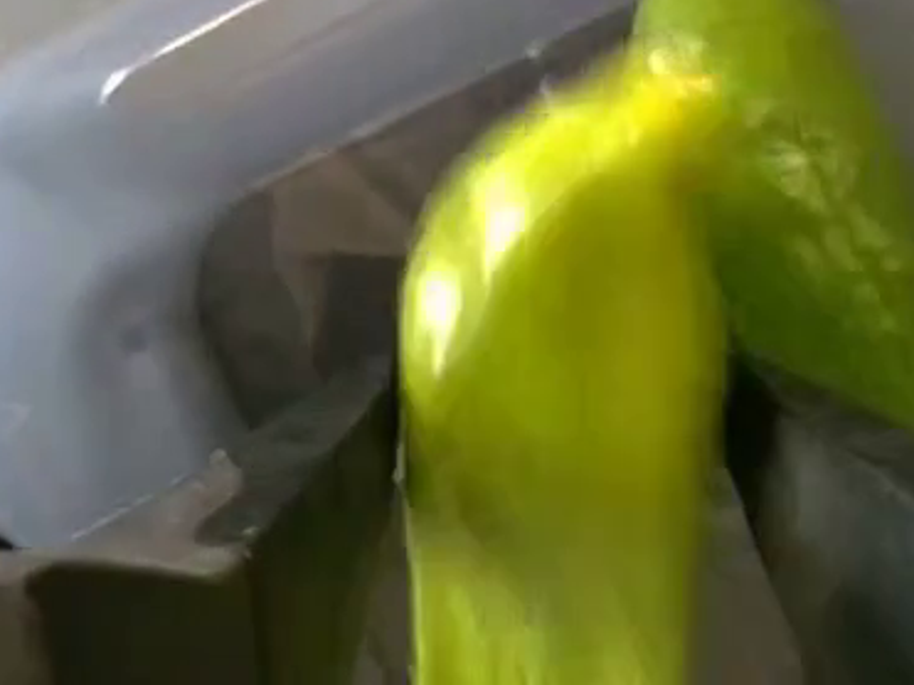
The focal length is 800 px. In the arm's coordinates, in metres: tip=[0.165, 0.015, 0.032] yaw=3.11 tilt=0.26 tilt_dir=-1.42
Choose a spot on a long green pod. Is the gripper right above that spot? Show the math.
Long green pod: at (558, 412)
Going straight down, the gripper lands at: (565, 389)
Gap right in the image ≈ -0.001 m
Gap up in the image ≈ 0.002 m
Image right, in the arm's axes = (cos(yaw), sin(yaw)) = (cos(3.11), sin(3.11)) = (-1.000, 0.032)
Image up, in the arm's axes = (-sin(yaw), cos(yaw)) = (-0.032, -1.000)
Move = gap right × image right + gap up × image up = -0.001 × (-1.000, 0.032) + 0.002 × (-0.032, -1.000) = (0.001, -0.002) m
Target = tip + move = (0.165, 0.015) + (0.001, -0.002) = (0.166, 0.013) m
Distance to move = √(0.001² + (-0.002)²) = 0.002 m
Lined up (within 0.02 m)? 0.002 < 0.02, so yes
